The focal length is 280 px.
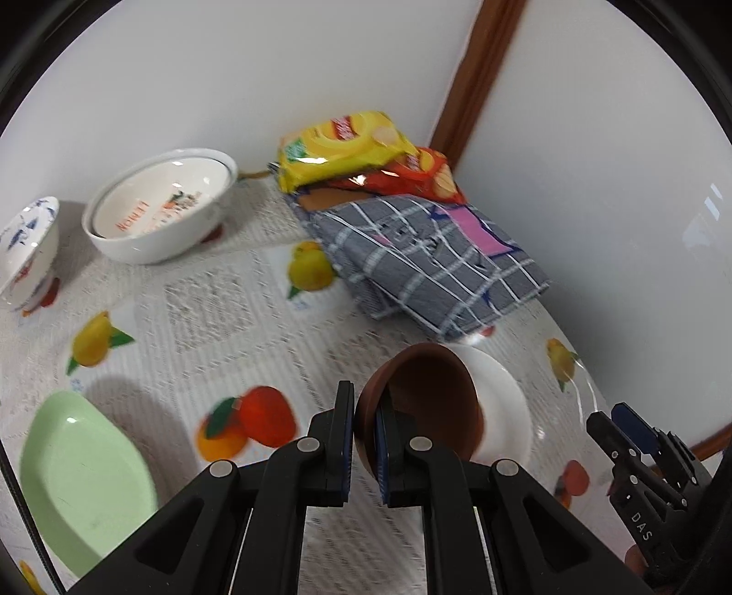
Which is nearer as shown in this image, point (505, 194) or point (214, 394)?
point (214, 394)

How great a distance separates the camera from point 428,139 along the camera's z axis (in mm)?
516

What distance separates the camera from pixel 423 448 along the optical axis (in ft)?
0.237

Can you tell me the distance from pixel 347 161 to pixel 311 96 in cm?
15.3

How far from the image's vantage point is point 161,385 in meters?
0.186

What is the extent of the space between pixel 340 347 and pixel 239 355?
0.089 m

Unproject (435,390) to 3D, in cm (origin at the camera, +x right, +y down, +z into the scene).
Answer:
(3.6, 3.5, 13.1)

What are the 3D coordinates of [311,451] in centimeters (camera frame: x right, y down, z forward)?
(-1.4, 3.7, 7.1)

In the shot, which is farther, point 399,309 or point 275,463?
point 399,309

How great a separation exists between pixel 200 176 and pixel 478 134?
20.48 inches

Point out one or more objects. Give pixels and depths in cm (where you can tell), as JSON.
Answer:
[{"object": "big white bowl", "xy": [160, 206], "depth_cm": 28.1}, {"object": "brown bowl", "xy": [430, 398], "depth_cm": 13.1}, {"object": "blue-patterned bowl", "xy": [28, 252]}, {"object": "table", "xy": [206, 298], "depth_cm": 24.0}, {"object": "folded grey towel", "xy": [426, 261], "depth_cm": 29.7}, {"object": "white plate", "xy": [499, 394], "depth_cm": 20.5}]

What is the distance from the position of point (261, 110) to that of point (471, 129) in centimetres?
41.4

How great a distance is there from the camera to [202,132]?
28.6 centimetres

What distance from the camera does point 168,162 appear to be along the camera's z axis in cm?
27.0

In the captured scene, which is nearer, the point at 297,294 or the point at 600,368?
the point at 297,294

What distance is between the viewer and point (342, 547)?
0.507 ft

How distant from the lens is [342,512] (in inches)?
6.75

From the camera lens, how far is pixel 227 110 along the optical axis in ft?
0.921
